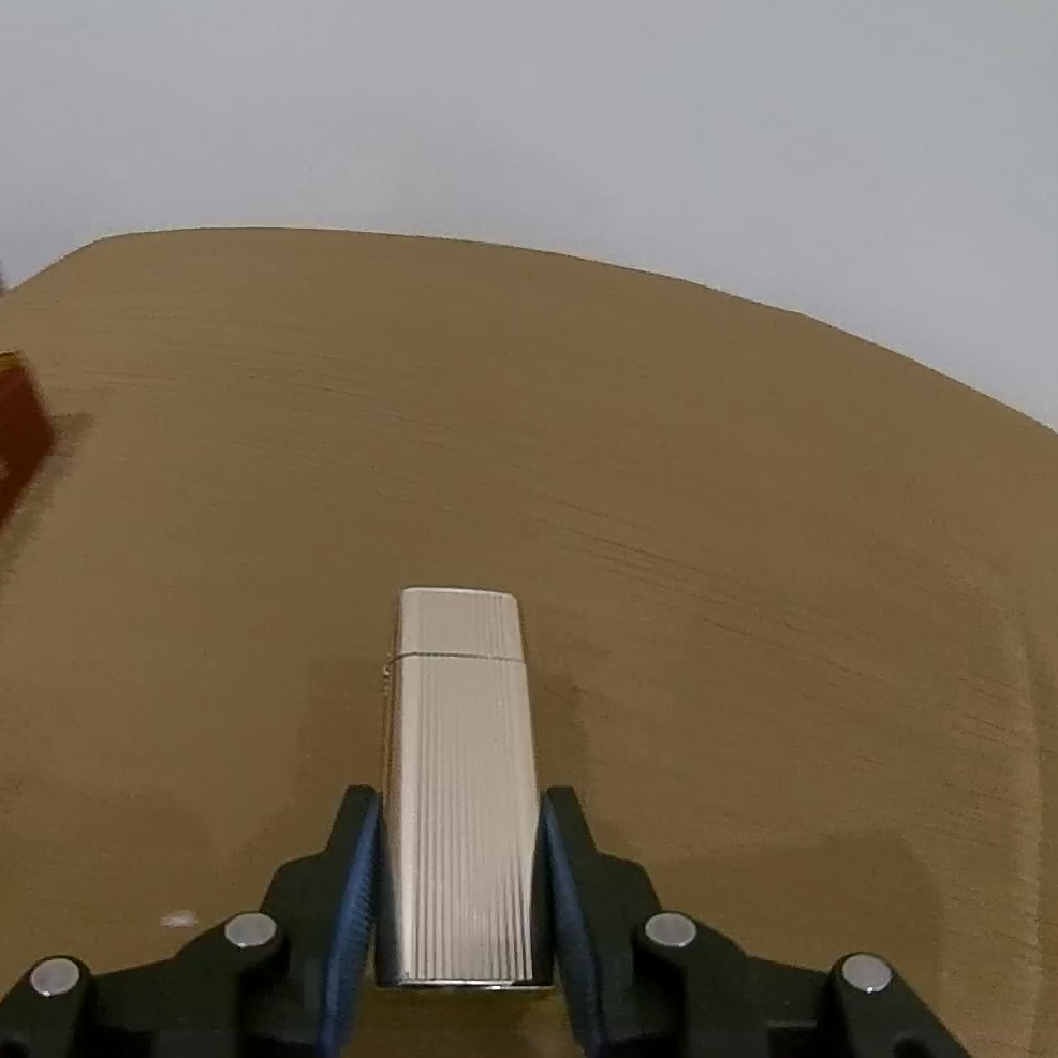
Prompt: 2 inches: is the ribbed metal lighter at <465, 779> wider than that?
Response: no

Prompt: What is the depth value of the ribbed metal lighter at <465, 779>?
Response: about 4.5 inches

